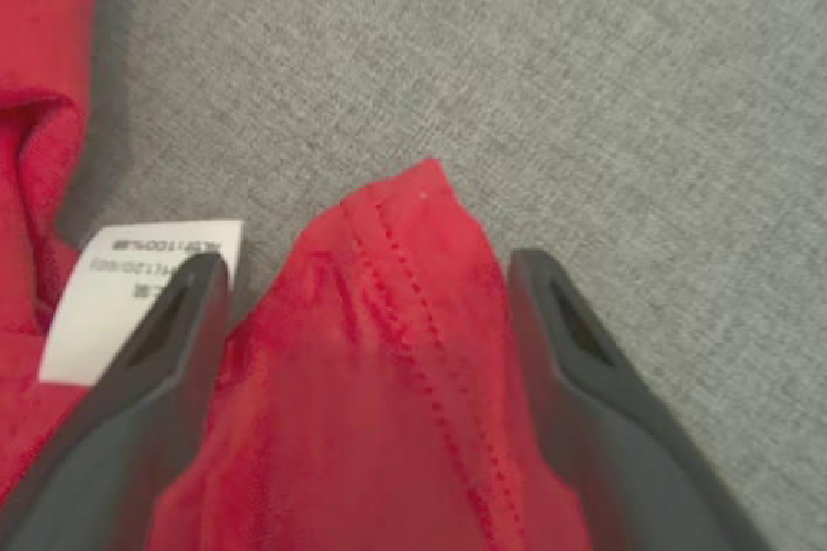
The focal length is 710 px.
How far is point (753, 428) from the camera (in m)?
0.121
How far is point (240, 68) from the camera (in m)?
0.140
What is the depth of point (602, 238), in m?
0.129
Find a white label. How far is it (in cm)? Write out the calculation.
Location: (132, 254)
Endpoints: (46, 345), (209, 219)
Size in pixels = sqrt((209 - 46)^2 + (345 - 219)^2) = 206 px
Actual size ≈ 3.2 cm
Distance from the camera = focal length * actual size / size in pixels = 710 * 3.2 / 206 = 11.0 cm
